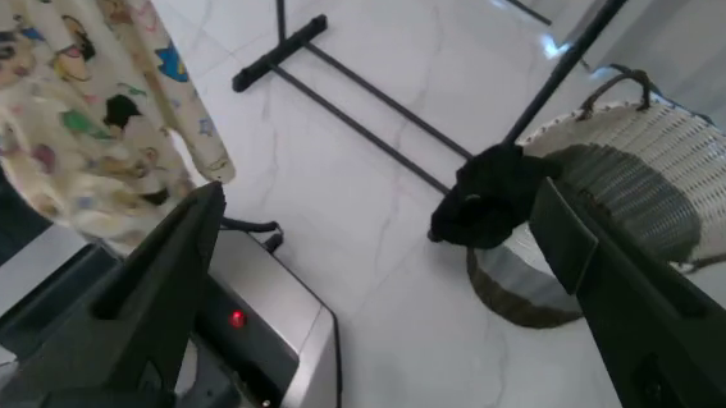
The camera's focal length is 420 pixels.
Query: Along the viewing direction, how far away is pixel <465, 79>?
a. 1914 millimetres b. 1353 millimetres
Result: b.
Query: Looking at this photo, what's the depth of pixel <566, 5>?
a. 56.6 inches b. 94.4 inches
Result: a.
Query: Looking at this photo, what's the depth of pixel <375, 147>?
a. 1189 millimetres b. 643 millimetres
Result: a.
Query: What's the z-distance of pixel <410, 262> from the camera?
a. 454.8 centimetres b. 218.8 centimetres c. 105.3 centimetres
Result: c.
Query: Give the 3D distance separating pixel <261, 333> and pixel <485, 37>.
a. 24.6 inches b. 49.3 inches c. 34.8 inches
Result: b.
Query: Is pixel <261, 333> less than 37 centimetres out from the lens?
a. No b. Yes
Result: a.
